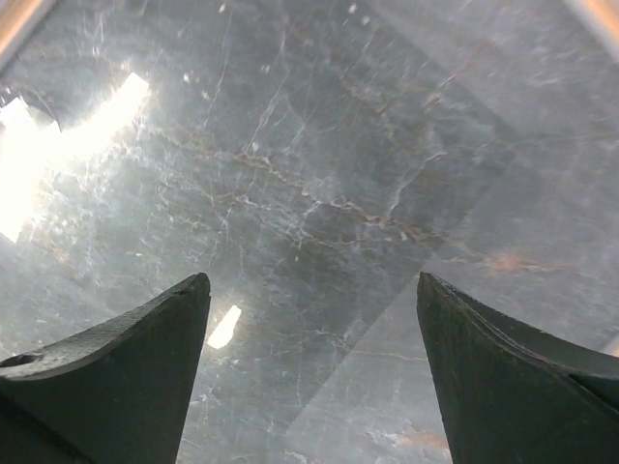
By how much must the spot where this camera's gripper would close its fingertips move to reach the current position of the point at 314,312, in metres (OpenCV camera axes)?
(0.002, 0.021, 0.051)

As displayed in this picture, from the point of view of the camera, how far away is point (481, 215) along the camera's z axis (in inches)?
7.69

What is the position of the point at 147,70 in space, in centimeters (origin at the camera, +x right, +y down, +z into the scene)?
(-7.0, -7.0, 18.1)

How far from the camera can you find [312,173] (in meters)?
0.190

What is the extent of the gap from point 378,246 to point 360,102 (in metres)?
0.066

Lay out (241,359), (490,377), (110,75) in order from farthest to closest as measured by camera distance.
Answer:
(241,359) > (110,75) > (490,377)

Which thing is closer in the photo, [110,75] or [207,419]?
[110,75]

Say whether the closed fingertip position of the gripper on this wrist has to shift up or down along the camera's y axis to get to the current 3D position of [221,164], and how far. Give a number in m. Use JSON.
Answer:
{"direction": "up", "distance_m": 0.048}

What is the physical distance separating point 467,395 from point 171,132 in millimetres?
155

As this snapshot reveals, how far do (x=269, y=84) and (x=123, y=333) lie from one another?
0.422ft

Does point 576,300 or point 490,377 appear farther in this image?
point 576,300

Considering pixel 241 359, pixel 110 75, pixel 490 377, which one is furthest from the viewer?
pixel 241 359

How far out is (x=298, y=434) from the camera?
8.30 inches

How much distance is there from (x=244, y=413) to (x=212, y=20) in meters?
0.183

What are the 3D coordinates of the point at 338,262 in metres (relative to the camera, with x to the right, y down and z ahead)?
(0.014, 0.014, 0.197)

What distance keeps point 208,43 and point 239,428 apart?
18.2cm

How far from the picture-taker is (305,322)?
0.660 ft

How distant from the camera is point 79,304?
7.73 inches

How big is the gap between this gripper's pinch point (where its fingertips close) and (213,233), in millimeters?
65

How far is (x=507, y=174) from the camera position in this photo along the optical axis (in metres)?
0.192

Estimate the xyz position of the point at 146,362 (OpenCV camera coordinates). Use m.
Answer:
(-0.037, 0.030, 0.095)

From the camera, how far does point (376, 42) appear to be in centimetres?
18.1

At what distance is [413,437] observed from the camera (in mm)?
213

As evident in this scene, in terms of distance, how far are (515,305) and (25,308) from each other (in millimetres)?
235

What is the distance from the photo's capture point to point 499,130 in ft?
0.620

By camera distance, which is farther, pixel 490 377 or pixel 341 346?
pixel 341 346

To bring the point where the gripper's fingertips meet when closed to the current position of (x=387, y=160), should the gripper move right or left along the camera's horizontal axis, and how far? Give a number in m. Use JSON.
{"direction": "right", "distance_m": 0.035}
